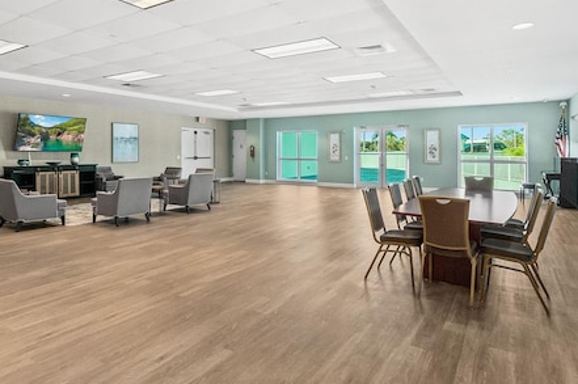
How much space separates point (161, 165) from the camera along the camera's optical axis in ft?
45.5

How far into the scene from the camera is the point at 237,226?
693 cm

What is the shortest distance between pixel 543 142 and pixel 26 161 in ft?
47.1

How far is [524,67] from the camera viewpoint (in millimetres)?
6319

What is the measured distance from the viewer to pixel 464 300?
11.5 feet

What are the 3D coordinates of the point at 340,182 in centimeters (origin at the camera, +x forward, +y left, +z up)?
(1449, -193, 40)

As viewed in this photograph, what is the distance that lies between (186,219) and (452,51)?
548 cm

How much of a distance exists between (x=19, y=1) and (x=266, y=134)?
40.5 ft

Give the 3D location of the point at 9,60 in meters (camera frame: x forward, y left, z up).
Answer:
(6.17, 4.67, 2.20)

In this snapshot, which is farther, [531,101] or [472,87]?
[531,101]

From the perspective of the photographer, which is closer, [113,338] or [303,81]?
[113,338]

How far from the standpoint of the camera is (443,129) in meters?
12.4

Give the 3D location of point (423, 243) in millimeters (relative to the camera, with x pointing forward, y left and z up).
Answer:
(3575, -1237, -454)

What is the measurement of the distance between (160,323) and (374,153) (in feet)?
38.4

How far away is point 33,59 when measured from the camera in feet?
20.0

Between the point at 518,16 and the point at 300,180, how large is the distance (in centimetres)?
1192

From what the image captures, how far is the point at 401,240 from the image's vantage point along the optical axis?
380cm

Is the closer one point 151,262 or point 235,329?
point 235,329

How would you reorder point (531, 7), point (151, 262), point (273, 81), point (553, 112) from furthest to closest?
1. point (553, 112)
2. point (273, 81)
3. point (151, 262)
4. point (531, 7)

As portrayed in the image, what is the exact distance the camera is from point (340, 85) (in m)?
8.71

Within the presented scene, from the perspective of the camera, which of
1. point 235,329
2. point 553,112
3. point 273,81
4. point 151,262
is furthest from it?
point 553,112

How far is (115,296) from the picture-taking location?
11.8ft

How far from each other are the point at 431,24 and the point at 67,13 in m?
4.11
